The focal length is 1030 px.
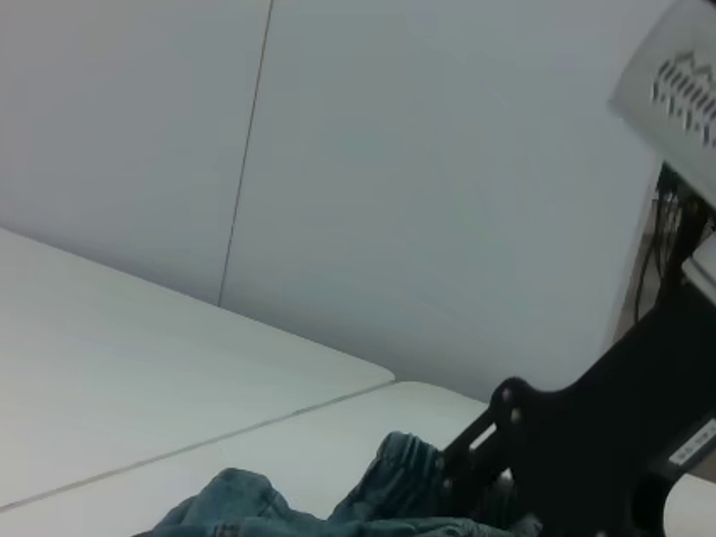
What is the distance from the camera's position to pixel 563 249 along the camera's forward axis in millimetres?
880

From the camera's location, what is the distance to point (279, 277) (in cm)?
101.5

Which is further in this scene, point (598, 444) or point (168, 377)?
point (168, 377)

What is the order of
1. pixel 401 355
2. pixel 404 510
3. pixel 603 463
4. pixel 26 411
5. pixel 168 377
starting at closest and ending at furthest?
pixel 603 463 < pixel 404 510 < pixel 26 411 < pixel 168 377 < pixel 401 355

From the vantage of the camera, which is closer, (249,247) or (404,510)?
(404,510)

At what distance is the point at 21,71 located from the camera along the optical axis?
3.762 feet

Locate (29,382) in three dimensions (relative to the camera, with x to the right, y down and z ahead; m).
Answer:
(-0.229, 0.079, 0.703)

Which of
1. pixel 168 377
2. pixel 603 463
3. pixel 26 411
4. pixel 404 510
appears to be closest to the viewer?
pixel 603 463

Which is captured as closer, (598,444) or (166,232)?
(598,444)

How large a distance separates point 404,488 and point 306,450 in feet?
0.74

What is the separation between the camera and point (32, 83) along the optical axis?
1.14 metres

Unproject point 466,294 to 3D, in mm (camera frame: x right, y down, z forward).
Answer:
(96, 23, 922)

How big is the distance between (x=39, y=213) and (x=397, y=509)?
80.9 centimetres

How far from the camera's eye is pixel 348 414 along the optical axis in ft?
2.54

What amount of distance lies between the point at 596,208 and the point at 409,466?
0.45 m

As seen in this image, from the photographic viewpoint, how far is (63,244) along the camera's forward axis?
3.764 ft

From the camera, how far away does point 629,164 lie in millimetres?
851

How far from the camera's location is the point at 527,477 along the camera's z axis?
1.393 ft

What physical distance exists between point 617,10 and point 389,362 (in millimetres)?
360

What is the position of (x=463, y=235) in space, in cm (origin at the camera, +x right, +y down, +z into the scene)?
(9.3, -2.9, 92.0)

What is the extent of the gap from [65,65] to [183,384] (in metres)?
0.50

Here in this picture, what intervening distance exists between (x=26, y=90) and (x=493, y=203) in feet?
1.85

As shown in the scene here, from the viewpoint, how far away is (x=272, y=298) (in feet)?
3.35
